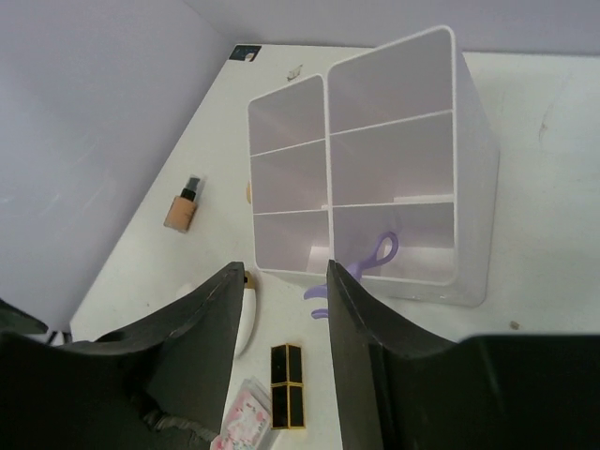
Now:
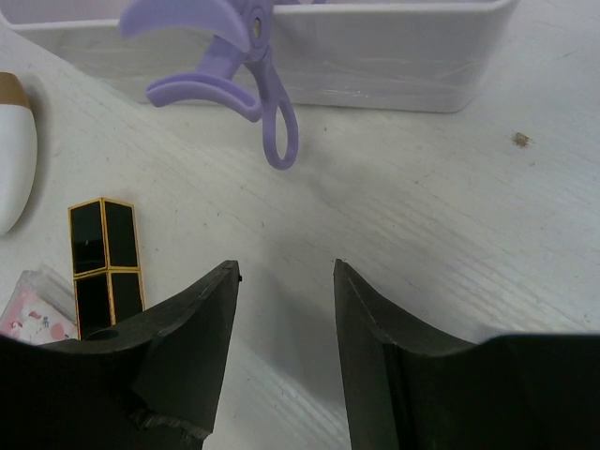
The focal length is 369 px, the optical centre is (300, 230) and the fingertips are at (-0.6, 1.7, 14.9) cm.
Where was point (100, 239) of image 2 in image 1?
[285, 365]
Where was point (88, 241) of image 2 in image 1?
[279, 366]
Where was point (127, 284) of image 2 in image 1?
[297, 393]
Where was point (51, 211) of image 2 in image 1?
[259, 345]
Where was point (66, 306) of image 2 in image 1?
[264, 402]
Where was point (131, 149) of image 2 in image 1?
[302, 314]
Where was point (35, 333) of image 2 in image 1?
[248, 416]
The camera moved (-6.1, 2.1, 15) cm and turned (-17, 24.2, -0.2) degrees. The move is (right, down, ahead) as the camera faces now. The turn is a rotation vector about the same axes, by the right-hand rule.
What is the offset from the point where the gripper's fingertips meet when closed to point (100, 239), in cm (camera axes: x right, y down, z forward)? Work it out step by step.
Same point in image 1: (285, 365)
Lens distortion: small, but the point shifts too little to triangulate reliably
Estimated depth ≈ 18.1 cm
Right of the camera = (x − centre x) × depth ÷ focal length = (100 − 300) × 18.1 ÷ 369 = -9.8 cm
Down from the camera = (y − centre y) × depth ÷ focal length = (239 − 230) × 18.1 ÷ 369 = 0.4 cm
Offset = (right, down, depth) − fingertips = (-9.8, 0.4, 18.1) − (-0.6, 1.7, 14.9) = (-9.2, -1.3, 3.2) cm
Between the fingers? no
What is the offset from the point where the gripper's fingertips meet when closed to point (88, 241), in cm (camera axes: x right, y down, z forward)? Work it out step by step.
Same point in image 1: (279, 366)
Lens distortion: small, but the point shifts too little to triangulate reliably
Estimated depth ≈ 18.3 cm
Right of the camera = (x − centre x) × depth ÷ focal length = (88 − 300) × 18.3 ÷ 369 = -10.5 cm
Down from the camera = (y − centre y) × depth ÷ focal length = (241 − 230) × 18.3 ÷ 369 = 0.5 cm
Offset = (right, down, depth) − fingertips = (-10.5, 0.5, 18.3) − (-0.6, 1.7, 14.9) = (-9.9, -1.2, 3.4) cm
Between the fingers? no
